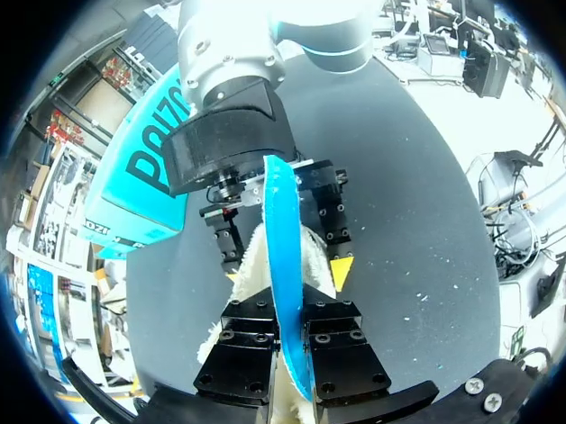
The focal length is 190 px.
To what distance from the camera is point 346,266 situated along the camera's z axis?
0.14 meters

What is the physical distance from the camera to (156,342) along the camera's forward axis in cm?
23.2

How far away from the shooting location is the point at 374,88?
238mm

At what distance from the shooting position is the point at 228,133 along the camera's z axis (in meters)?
0.08

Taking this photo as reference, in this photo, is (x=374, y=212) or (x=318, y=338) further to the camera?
(x=374, y=212)

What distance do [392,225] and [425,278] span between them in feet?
0.21

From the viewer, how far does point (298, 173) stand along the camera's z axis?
13.3 centimetres

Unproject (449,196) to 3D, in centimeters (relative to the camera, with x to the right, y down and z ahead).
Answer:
(17.9, -1.9, 14.8)

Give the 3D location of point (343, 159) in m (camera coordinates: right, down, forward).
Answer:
(0.072, -0.063, 0.213)

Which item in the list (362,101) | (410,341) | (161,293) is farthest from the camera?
(161,293)

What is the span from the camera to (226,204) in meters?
0.17

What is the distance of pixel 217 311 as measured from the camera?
0.685 feet

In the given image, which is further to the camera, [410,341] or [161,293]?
[161,293]

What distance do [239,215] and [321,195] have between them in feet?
0.44

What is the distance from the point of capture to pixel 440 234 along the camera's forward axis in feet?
0.46

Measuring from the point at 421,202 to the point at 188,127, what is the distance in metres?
0.21

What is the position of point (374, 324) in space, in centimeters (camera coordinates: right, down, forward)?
(8.4, 10.5, 14.0)

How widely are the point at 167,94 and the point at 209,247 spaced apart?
0.31m

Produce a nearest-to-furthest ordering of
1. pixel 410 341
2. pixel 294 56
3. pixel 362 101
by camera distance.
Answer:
1. pixel 410 341
2. pixel 362 101
3. pixel 294 56

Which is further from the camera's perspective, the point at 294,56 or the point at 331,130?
the point at 294,56

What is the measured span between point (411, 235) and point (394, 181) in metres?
0.06

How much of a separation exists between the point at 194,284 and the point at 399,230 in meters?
0.27

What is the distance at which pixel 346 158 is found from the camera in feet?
0.69
